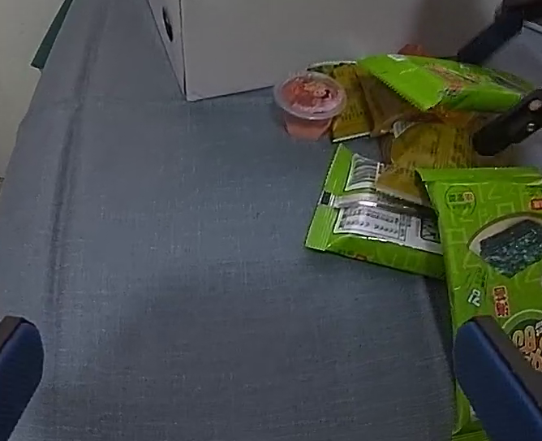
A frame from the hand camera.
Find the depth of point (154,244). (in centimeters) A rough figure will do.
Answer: Around 27 cm.
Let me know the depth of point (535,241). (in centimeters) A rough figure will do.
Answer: That's 24 cm.
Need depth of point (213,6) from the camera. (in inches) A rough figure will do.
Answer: I'd estimate 11 in.
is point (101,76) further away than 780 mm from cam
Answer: No.
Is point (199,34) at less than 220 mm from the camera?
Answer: No.
